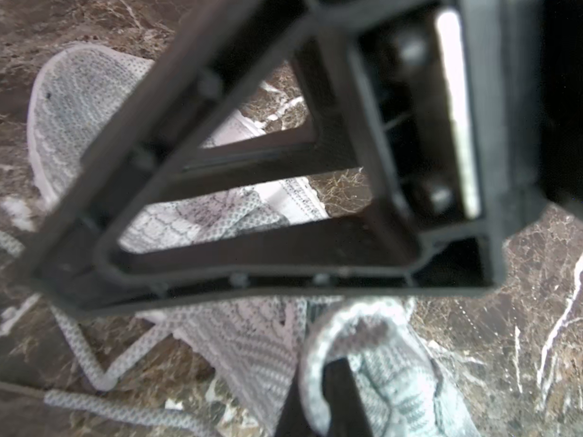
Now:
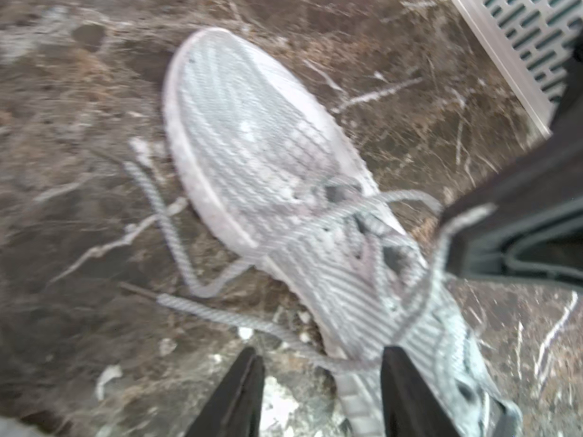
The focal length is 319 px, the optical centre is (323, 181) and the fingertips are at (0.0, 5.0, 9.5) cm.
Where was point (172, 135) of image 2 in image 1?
[42, 190]
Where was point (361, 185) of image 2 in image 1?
[286, 218]
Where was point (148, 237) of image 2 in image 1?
[33, 321]
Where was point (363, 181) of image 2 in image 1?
[296, 209]
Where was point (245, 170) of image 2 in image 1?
[128, 228]
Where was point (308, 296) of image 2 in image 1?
[226, 379]
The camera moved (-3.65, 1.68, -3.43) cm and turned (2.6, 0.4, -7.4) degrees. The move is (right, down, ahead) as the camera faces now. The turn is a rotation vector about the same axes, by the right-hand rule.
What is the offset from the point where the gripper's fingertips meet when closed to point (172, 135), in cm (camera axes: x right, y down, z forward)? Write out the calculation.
Match in image 1: (42, 190)
Lens distortion: small
With the camera's turn undone = (42, 190) rotated by (-2.6, -0.4, 7.4) degrees = (38, 168)
Shift in x = 38 − 172 = -134 px
Pixels from centre = 38 − 323 = -285 px
Depth = (focal length × move right − pixels from centre × move ahead) ÷ shift = (319 × (-3.65) − (-285) × (-3.43)) ÷ (-134) = (-1164.35 − 977.55) ÷ (-134) = -2141.9 ÷ (-134) = 16.0 cm
Right of the camera = (x − centre x) × depth ÷ focal length = (172 − 323) × 16.0 ÷ 319 = -7.6 cm
Down from the camera = (y − centre y) × depth ÷ focal length = (135 − 181) × 16.0 ÷ 319 = -2.3 cm
From the fingertips = (right, down, depth) − fingertips = (-7.6, -2.3, 16.0) − (0.0, 5.0, 9.5) = (-7.6, -7.3, 6.5) cm
Is that point where the fingertips would close? no
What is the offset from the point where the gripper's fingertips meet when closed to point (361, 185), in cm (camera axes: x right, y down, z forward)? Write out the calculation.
Match in image 1: (286, 218)
Lens distortion: small
With the camera's turn undone = (286, 218) rotated by (-2.6, -0.4, 7.4) degrees = (278, 227)
Shift in x = 278 − 361 = -83 px
Pixels from centre = 278 − 323 = -45 px
Depth = (focal length × move right − pixels from centre × move ahead) ÷ shift = (319 × (-3.65) − (-45) × (-3.43)) ÷ (-83) = (-1164.35 − 154.35) ÷ (-83) = -1318.7 ÷ (-83) = 15.9 cm
Right of the camera = (x − centre x) × depth ÷ focal length = (361 − 323) × 15.9 ÷ 319 = 1.9 cm
Down from the camera = (y − centre y) × depth ÷ focal length = (185 − 181) × 15.9 ÷ 319 = 0.2 cm
From the fingertips = (right, down, depth) − fingertips = (1.9, 0.2, 15.9) − (0.0, 5.0, 9.5) = (1.9, -4.8, 6.4) cm
Is that point where the fingertips would close? no
